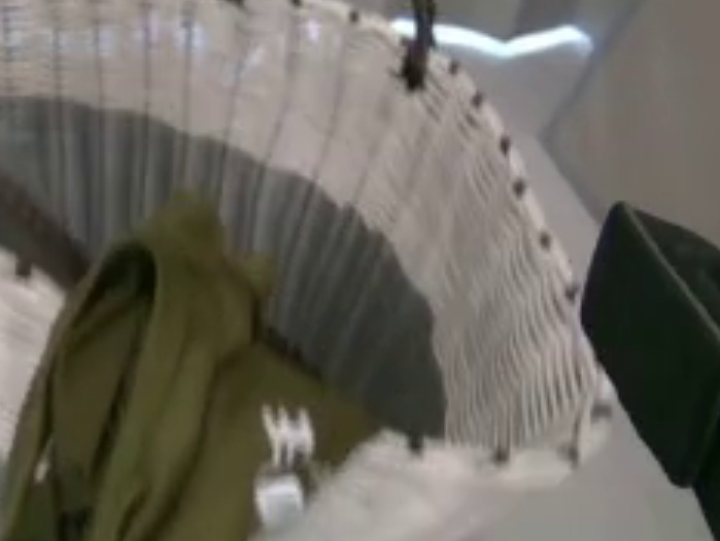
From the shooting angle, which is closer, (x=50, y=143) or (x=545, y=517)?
(x=50, y=143)

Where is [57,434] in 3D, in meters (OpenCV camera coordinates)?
(-0.115, 0.062, 0.366)

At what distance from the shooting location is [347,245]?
0.687 metres

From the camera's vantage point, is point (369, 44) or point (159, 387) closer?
point (159, 387)

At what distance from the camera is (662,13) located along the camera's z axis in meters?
1.198

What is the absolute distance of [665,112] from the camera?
46.63 inches

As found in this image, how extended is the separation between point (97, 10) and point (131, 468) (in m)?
0.407

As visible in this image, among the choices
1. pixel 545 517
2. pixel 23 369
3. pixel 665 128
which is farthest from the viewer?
pixel 665 128

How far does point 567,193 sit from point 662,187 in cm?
14.0

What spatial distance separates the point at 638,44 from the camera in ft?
4.026

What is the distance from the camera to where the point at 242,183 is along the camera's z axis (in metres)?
0.717

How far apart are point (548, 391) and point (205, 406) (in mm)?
185

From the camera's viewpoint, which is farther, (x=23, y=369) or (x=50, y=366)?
(x=23, y=369)

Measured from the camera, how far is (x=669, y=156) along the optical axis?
1.174 metres

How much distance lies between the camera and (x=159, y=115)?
27.87 inches

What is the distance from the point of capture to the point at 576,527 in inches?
37.75

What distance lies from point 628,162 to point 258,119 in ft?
2.157

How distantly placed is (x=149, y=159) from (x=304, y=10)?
0.189m

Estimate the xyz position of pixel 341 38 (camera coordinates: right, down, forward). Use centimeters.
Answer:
(-1.4, -13.8, 60.5)

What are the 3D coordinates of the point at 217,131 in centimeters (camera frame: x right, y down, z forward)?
(-10.1, -9.8, 69.8)

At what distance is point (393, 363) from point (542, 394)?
0.184 meters

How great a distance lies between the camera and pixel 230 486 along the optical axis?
365 millimetres

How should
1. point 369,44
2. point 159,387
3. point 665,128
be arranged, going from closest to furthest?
point 159,387
point 369,44
point 665,128
